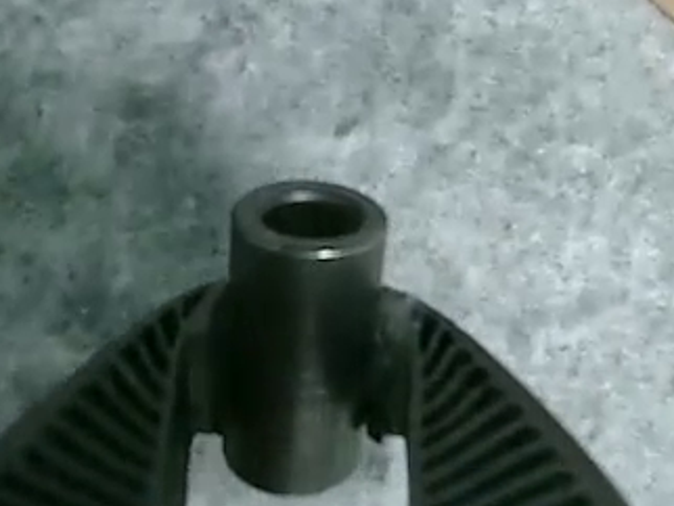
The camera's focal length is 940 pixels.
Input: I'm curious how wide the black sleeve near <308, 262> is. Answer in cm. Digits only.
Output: 2.1
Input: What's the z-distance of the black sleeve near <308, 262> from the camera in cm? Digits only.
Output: 10.8
